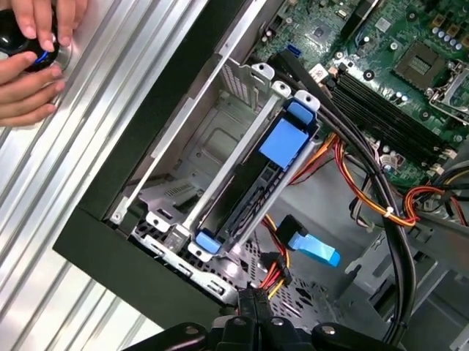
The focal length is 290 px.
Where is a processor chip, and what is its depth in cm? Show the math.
Pixel: (421, 63)
Edges: (403, 54), (435, 76)
Apparent size = sqrt((435 - 403)^2 + (76 - 54)^2) = 39 px
True size: about 4.0 cm
Depth = focal length * true size / apparent size = 290 * 4.0 / 39 = 29.7 cm
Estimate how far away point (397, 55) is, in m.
0.31
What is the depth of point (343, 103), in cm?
31.1
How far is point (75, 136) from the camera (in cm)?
36.2
